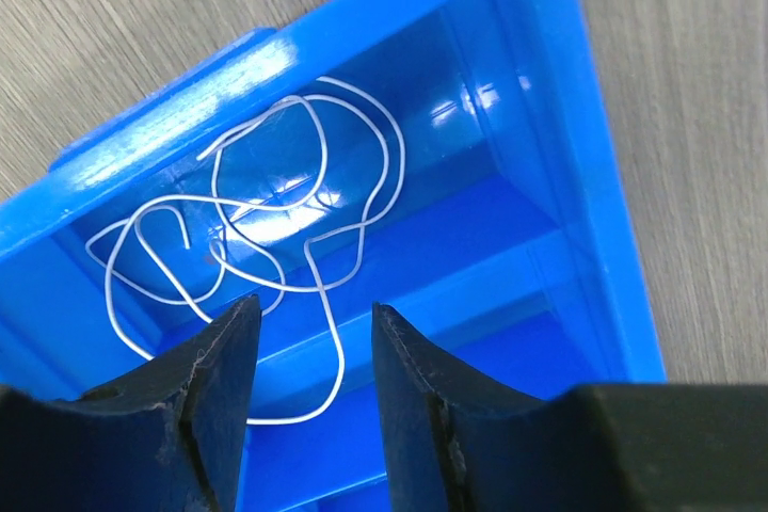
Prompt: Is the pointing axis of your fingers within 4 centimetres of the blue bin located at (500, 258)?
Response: no

